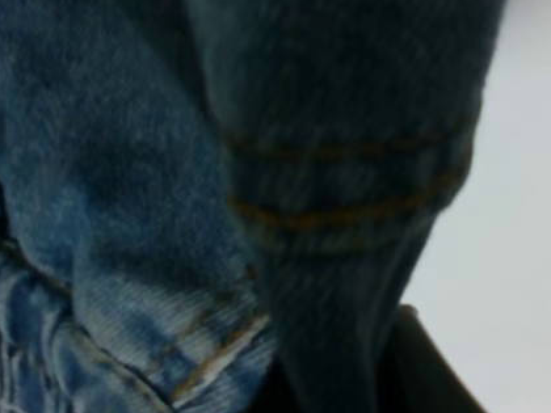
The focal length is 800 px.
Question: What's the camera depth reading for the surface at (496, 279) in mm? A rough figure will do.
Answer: 213 millimeters.

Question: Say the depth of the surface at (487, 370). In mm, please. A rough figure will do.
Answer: 226 millimeters.

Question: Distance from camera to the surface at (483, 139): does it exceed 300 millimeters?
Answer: No.

